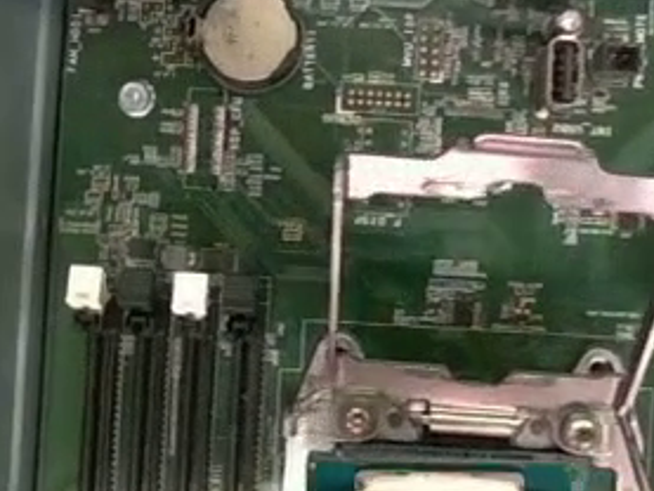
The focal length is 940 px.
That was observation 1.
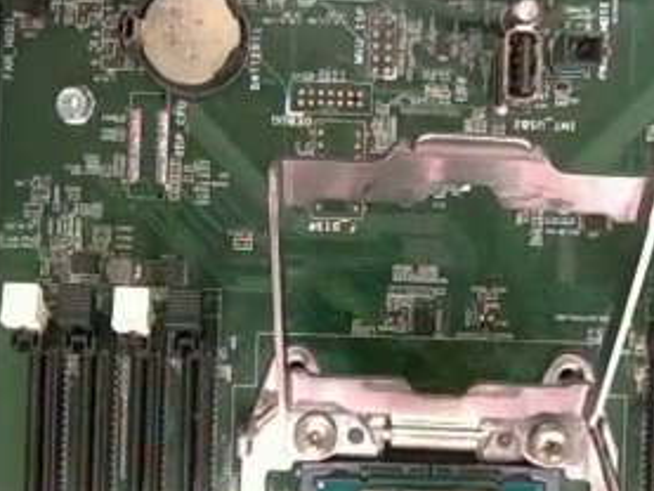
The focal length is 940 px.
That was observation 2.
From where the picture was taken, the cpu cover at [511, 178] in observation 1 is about 15 centimeters away.
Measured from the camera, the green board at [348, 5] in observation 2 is 19 centimeters away.
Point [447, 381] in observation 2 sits 19 centimeters from the camera.
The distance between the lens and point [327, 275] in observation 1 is 20 centimeters.
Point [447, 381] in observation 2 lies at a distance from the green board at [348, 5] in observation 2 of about 8 centimeters.
